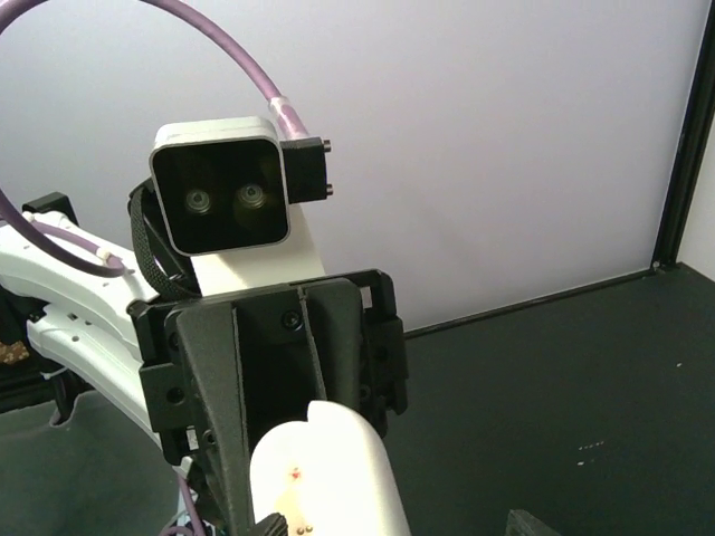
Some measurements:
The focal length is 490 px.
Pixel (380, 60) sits 23.4 inches from the camera.
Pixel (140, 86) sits 21.8 inches from the camera.
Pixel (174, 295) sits 7.8 inches from the camera.
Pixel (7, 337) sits 17.5 inches from the camera.
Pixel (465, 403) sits 24.2 inches from the camera.
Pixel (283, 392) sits 6.9 inches from the camera.
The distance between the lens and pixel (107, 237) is 24.7 inches.
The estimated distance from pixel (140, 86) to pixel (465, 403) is 21.3 inches.
